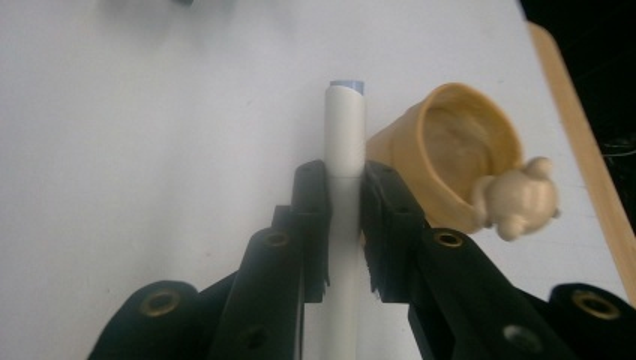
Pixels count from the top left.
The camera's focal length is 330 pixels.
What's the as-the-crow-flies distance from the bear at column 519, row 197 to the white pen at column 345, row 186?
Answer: roughly 0.077m
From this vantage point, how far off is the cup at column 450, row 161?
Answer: 0.195m or so.
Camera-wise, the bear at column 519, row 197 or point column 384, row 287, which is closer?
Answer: Point column 384, row 287 is closest.
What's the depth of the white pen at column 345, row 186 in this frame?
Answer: I'd say 0.096m.
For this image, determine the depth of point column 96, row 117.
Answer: It's 0.170m away.
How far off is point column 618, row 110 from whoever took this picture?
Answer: About 1.151m from the camera.
